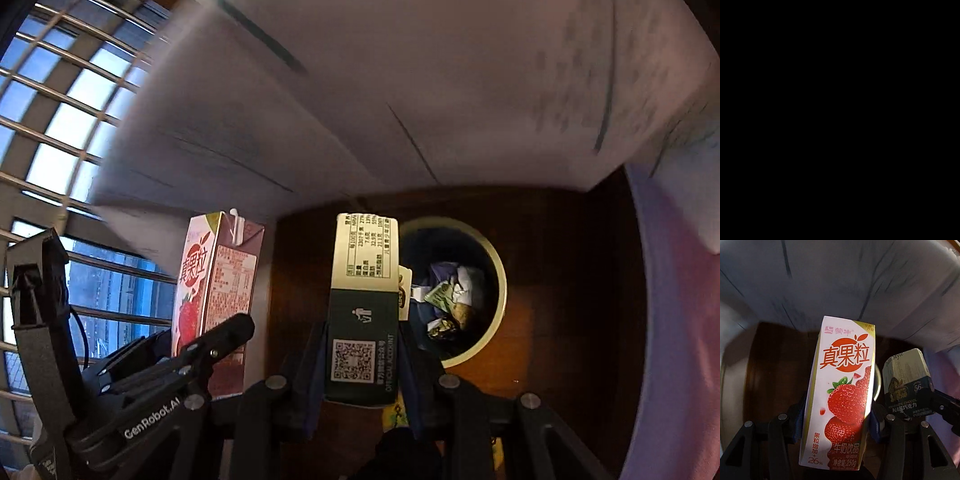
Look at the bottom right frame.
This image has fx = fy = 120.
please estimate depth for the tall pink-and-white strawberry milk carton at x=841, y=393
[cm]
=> 8.6
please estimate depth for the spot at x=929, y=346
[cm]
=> 22.4
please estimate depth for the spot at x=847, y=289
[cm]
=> 10.9
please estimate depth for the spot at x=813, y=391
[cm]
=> 8.4
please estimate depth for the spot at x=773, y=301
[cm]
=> 11.8
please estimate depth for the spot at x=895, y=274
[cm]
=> 8.2
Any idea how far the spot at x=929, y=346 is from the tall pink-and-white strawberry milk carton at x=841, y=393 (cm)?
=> 25.6
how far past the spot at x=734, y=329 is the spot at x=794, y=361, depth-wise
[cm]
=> 47.8
